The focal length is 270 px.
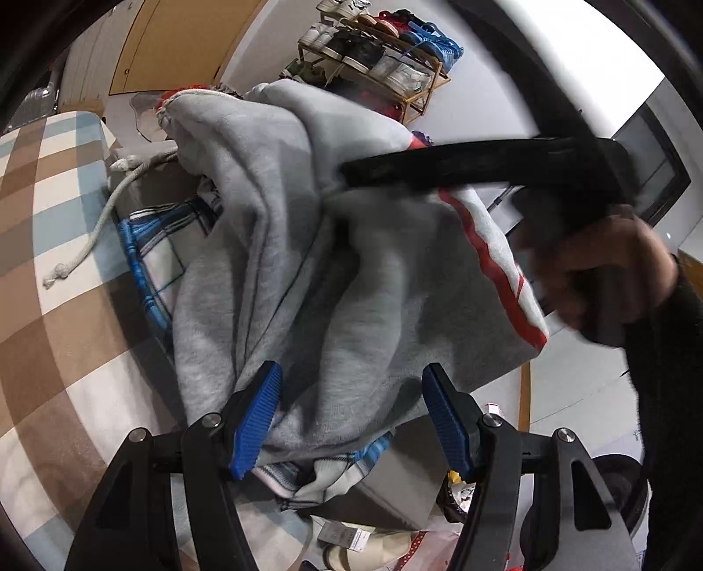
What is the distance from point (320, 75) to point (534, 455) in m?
1.264

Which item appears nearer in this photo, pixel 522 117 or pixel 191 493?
pixel 191 493

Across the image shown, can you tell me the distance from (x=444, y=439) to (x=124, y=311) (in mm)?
181

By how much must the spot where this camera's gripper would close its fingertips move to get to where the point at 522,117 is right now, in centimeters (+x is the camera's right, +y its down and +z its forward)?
(66.0, -73.9, 58.3)

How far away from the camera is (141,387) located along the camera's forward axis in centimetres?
11.0

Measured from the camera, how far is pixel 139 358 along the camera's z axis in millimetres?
117

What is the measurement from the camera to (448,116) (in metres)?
0.847

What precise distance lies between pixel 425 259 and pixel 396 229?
0.019 meters

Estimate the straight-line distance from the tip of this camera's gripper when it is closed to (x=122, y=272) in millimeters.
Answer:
161

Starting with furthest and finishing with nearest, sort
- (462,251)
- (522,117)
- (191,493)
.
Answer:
(522,117)
(462,251)
(191,493)

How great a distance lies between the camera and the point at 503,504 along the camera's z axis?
0.138ft

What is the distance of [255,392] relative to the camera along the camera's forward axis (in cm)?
9.0

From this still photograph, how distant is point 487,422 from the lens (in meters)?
0.073

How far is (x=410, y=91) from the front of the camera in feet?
2.390

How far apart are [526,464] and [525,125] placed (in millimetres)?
1161

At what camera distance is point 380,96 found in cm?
79.6

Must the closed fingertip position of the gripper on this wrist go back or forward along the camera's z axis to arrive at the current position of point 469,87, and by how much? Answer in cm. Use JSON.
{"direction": "forward", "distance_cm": 61.2}

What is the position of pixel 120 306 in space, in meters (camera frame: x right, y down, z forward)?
(-0.140, 0.004, 0.120)

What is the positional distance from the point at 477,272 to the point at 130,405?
188 millimetres

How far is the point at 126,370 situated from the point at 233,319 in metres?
0.077

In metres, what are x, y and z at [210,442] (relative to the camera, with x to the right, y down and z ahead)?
(-0.041, 0.042, 0.063)

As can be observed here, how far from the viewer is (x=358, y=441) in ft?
0.356

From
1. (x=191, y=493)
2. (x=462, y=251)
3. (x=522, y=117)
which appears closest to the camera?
(x=191, y=493)

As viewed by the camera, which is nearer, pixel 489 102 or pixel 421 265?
pixel 421 265

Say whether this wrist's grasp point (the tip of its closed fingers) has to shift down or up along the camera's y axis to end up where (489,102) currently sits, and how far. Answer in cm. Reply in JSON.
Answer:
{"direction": "up", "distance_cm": 80.3}

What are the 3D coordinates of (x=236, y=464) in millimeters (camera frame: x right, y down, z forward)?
(-32, 46, 61)

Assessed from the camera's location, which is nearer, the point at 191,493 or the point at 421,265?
the point at 191,493
